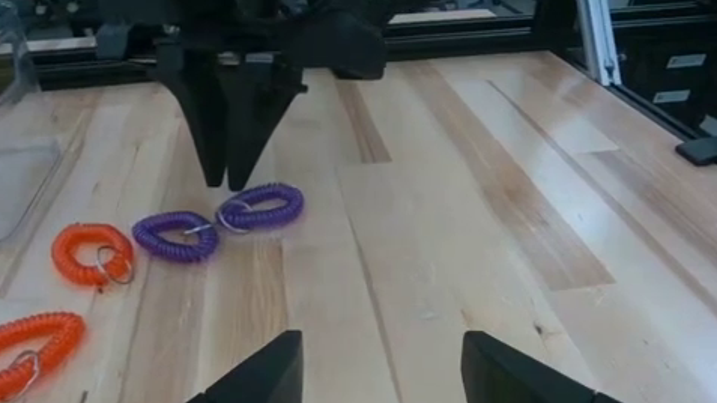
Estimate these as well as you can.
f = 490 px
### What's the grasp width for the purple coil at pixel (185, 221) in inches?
2.0 inches.

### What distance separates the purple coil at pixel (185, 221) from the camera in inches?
12.3 inches.

